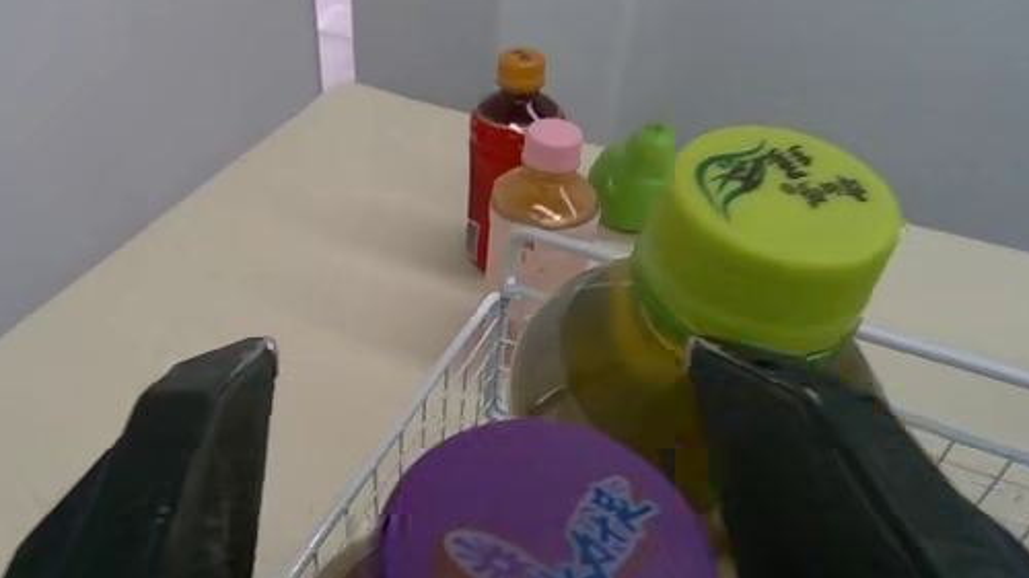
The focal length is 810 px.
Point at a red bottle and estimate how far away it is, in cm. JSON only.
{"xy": [501, 120], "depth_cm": 49.0}
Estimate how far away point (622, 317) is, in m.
0.117
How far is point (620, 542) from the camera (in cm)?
6.9
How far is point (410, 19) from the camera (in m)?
0.868
